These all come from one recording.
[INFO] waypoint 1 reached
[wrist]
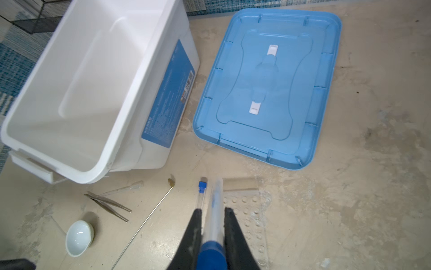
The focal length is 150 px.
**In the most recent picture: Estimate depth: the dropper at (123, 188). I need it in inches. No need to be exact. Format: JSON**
{"answer_in": 14}

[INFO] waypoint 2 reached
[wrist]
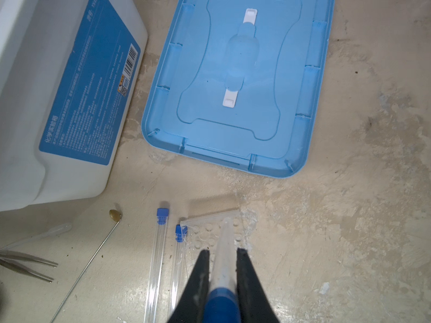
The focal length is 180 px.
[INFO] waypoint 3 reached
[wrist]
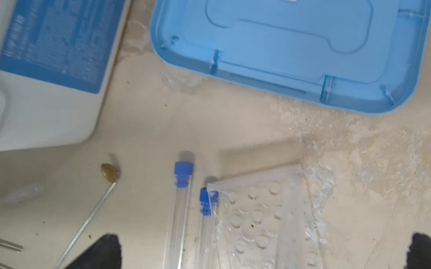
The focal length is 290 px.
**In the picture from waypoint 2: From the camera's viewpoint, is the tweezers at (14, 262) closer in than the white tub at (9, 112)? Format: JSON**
{"answer": false}

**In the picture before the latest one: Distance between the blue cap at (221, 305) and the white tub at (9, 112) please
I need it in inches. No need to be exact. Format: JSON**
{"answer_in": 8}

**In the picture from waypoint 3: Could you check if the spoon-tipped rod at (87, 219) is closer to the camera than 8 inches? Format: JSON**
{"answer": false}

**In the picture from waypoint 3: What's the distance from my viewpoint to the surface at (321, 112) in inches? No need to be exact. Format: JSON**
{"answer_in": 10}

